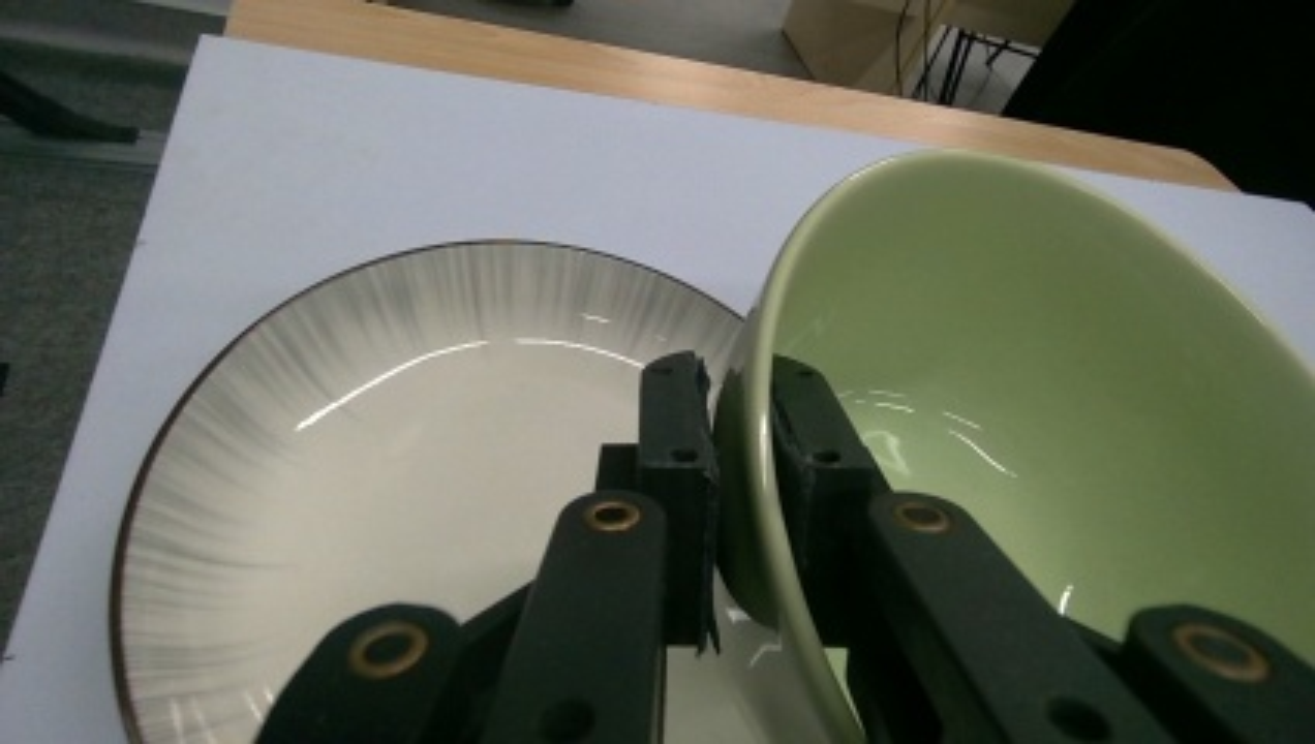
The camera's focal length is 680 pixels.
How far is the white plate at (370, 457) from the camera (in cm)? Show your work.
Physical size ≈ 16.5 cm
Opposite edges: (113, 618), (674, 281)
Size in the image = √((674 − 113)² + (618 − 281)²) = 654 px
Distance = focal length × physical size ÷ size in the image = 680 × 16.5 ÷ 654 = 17.2 cm
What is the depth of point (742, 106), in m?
0.410
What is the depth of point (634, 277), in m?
0.224
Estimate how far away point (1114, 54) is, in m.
1.218
